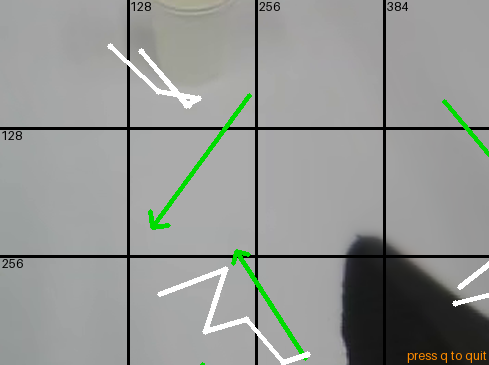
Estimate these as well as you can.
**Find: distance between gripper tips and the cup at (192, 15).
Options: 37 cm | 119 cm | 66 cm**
37 cm

